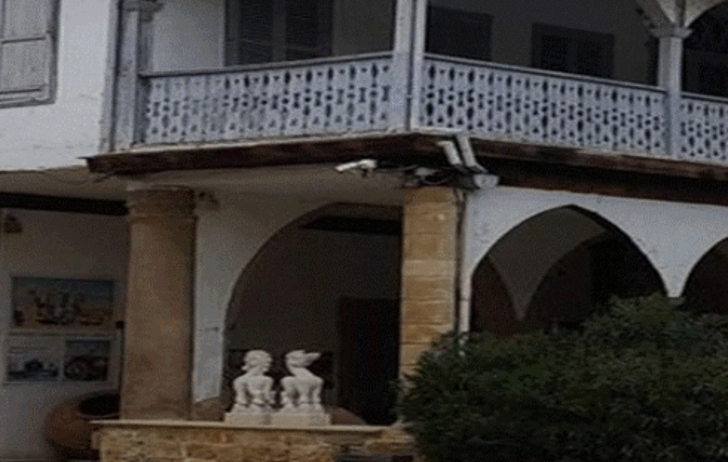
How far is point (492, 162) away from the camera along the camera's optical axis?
19798 millimetres

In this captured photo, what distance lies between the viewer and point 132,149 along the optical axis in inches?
827

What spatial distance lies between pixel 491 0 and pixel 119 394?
19.5ft

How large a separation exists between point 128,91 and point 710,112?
219 inches

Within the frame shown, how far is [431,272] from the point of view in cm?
1949

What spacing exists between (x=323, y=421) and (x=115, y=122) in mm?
3522

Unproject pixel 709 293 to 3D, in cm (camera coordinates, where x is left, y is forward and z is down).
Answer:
(-399, 2600, 72)

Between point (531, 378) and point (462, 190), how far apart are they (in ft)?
7.27

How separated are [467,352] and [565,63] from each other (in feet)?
20.6

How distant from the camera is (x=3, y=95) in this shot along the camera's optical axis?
22.1 metres

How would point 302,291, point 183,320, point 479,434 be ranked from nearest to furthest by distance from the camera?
point 479,434, point 183,320, point 302,291

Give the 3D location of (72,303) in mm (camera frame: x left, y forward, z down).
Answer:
(3195, 24817, 798)

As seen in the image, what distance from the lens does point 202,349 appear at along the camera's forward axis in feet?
71.6

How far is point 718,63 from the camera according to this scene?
24497mm

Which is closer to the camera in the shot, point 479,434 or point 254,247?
point 479,434

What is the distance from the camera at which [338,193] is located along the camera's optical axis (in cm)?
2177

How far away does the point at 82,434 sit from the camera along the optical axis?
2440 centimetres

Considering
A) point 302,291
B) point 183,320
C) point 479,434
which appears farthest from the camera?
point 302,291

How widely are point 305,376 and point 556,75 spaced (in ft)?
11.5

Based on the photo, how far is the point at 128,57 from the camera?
21089 mm

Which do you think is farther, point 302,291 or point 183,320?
point 302,291

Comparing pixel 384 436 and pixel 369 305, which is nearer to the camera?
pixel 384 436

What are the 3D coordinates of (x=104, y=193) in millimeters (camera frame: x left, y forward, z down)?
(2729, 23899, -390)
